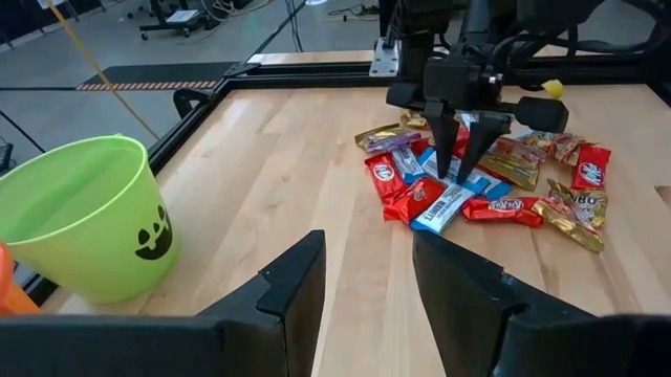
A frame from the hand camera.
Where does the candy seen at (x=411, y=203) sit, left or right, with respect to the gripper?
Right
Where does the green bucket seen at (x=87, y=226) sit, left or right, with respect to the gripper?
Left
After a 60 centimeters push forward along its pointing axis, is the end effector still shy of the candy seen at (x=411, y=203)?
No
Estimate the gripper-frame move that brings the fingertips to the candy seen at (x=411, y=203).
Right 6.9 centimeters, down 8.4 centimeters, forward 24.9 centimeters
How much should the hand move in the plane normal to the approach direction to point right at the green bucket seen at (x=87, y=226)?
Left 20.9 centimeters, down 6.2 centimeters
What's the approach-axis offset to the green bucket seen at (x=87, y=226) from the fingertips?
14.4 centimeters
